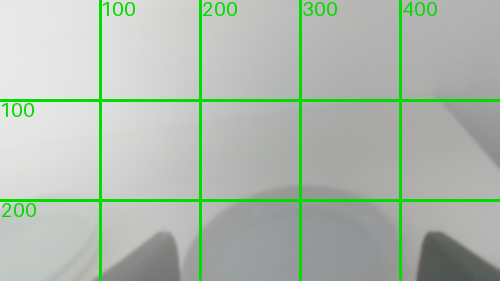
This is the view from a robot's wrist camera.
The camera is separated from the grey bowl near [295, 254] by 0.351 metres.
